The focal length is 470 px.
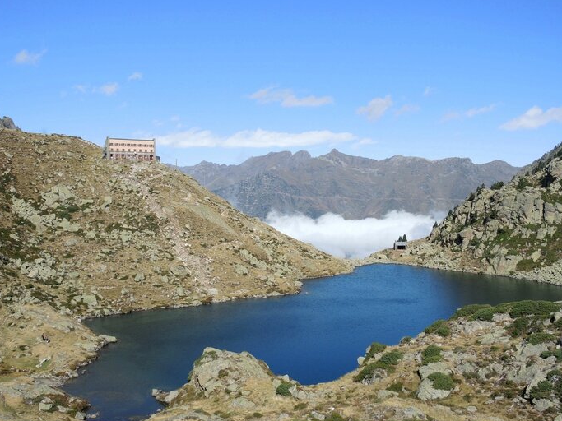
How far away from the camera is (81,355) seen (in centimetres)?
8036

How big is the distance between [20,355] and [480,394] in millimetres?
69130

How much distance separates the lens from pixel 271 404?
48.1 metres

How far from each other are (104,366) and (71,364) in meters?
4.96

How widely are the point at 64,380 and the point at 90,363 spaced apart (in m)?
7.37

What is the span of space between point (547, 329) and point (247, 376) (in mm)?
34784

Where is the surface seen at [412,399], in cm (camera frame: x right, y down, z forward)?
(1282, 1838, 4482)

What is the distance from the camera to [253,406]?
4896 cm

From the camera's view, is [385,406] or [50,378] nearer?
[385,406]

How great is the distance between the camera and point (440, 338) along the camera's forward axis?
58.6 m

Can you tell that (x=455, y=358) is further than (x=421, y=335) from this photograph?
No

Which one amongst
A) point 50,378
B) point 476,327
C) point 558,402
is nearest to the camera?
point 558,402

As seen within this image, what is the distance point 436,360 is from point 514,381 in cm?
836

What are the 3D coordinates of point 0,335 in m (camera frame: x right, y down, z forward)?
(-46.55, 20.88, 78.48)

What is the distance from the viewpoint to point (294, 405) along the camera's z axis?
46.7 meters

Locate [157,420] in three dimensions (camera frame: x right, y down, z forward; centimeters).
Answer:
(-1249, 2134, 4739)

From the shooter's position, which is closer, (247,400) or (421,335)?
(247,400)

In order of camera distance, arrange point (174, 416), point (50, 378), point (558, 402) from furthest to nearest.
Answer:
point (50, 378), point (174, 416), point (558, 402)

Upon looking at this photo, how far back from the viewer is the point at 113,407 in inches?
2486

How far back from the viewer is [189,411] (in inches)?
1914

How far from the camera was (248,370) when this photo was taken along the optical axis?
59.5m

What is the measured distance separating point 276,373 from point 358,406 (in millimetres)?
33180

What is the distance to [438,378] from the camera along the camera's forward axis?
152ft
